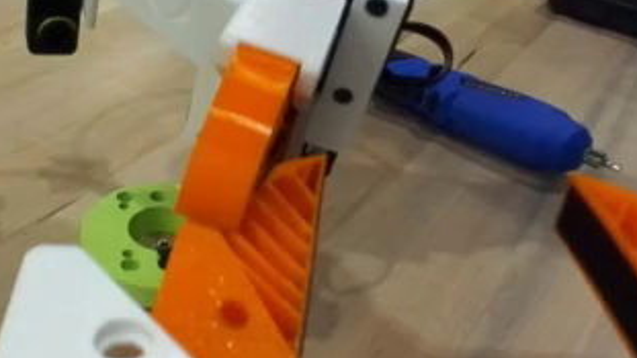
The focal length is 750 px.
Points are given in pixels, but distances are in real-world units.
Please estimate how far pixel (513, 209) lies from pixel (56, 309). My estimate is 16.8 in.
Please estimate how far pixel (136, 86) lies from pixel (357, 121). My estimate is 12.3 in.
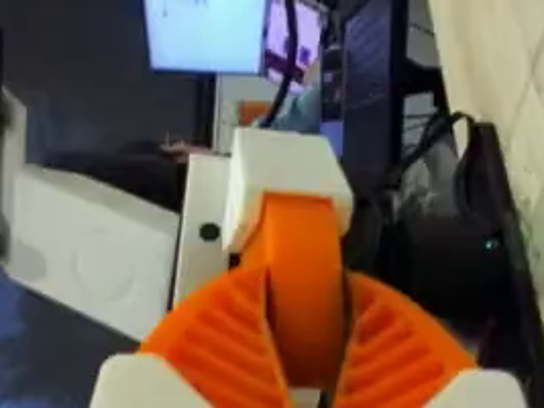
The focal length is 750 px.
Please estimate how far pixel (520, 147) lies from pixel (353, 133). My estimate is 21.5 in.
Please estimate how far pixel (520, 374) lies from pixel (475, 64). My estimate is 9.3 in.
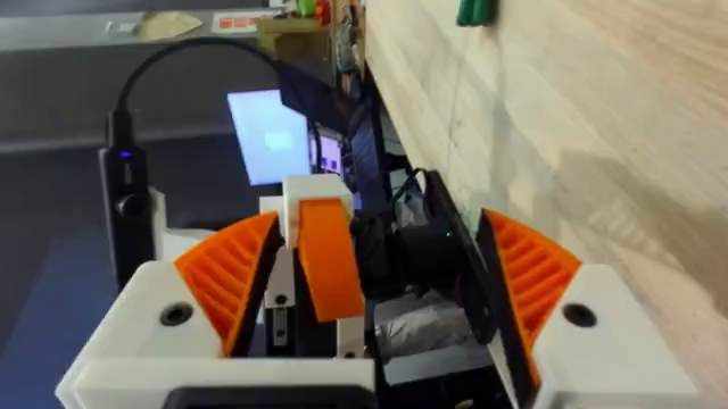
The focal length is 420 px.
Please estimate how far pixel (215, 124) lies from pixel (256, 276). My estimate is 108.6 in.
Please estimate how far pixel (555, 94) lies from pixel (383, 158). My estimate is 22.8 in.
